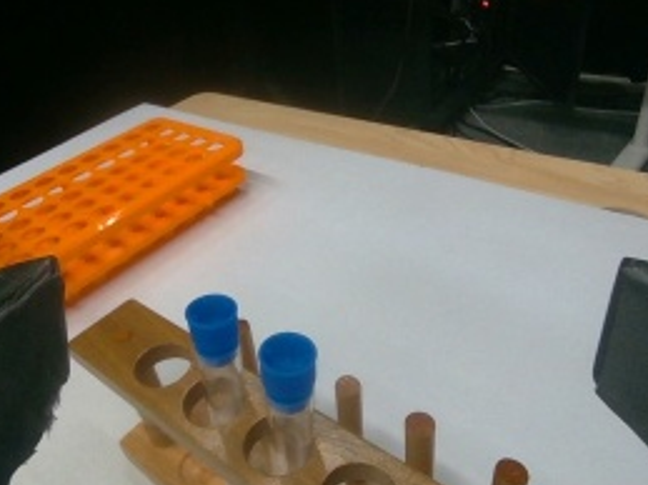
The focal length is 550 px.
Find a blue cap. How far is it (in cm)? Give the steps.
Position in the image: (288, 348)
Edge pixels: (288, 333), (288, 411)
Size in pixels = 411 - 333 = 78 px
Actual size ≈ 2.1 cm
Depth = focal length * actual size / size in pixels = 550 * 2.1 / 78 = 14.8 cm
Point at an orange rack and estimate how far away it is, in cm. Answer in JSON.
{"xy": [111, 203], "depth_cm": 40.0}
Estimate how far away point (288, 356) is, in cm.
15.2
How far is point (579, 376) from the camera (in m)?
0.274
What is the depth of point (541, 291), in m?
0.326
